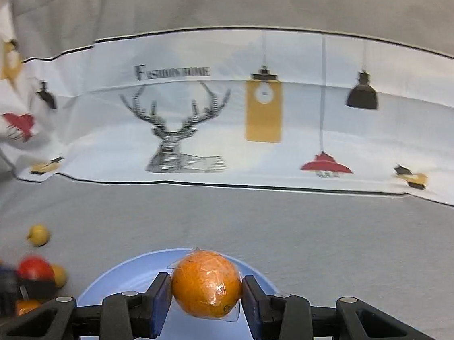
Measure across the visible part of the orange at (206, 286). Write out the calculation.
Physical size ≈ 3.2 cm
Edges: (206, 250), (206, 317)
Size in the image = 317 - 250 = 67 px
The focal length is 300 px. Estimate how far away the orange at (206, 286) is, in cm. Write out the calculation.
Distance from the camera = focal length * physical size / size in the image = 300 * 3.2 / 67 = 14.3 cm
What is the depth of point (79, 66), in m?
0.481
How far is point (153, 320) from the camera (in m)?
0.094
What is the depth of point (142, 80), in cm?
48.7
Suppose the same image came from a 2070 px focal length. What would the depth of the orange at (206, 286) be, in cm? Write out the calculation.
Distance from the camera = focal length * physical size / size in the image = 2070 * 3.2 / 67 = 98.9 cm
